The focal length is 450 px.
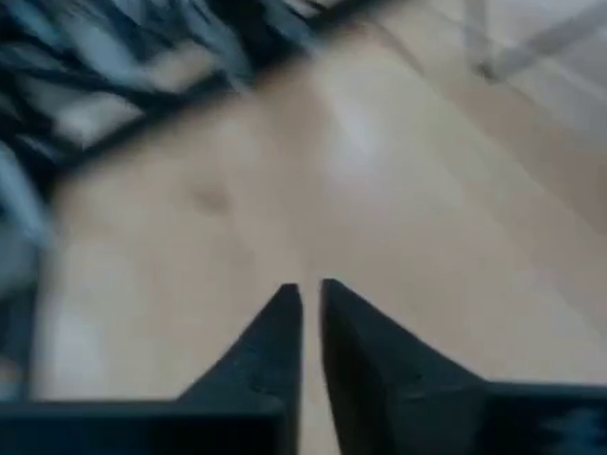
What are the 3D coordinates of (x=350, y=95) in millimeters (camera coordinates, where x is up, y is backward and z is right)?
(135, -473, 48)

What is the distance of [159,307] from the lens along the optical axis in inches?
14.90

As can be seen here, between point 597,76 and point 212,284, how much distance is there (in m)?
0.36

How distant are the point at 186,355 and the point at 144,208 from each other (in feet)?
0.60

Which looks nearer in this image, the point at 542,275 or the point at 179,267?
the point at 542,275

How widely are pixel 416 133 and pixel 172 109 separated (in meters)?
0.30

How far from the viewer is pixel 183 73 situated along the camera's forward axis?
587mm

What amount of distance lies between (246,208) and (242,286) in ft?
0.28

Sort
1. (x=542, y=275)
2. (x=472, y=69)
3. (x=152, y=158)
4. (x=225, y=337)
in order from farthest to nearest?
(x=152, y=158)
(x=472, y=69)
(x=225, y=337)
(x=542, y=275)

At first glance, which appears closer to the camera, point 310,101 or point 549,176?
point 549,176

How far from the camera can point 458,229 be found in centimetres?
34.7

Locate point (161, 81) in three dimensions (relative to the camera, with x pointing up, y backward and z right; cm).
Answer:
(19.5, -59.2, -19.0)

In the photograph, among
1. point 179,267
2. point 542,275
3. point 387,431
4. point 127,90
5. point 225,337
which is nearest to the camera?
point 387,431

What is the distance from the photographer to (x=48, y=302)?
420 millimetres

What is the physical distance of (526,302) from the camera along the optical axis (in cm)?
30.3

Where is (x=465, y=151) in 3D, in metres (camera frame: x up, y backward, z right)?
(0.063, -0.389, 0.133)

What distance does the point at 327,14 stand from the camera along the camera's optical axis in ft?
1.86

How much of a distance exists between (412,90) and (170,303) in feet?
1.00

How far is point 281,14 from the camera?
556mm

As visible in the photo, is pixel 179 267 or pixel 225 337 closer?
pixel 225 337

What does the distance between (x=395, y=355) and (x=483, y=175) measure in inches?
12.98

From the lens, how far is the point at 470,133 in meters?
0.40

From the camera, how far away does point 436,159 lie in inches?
15.44
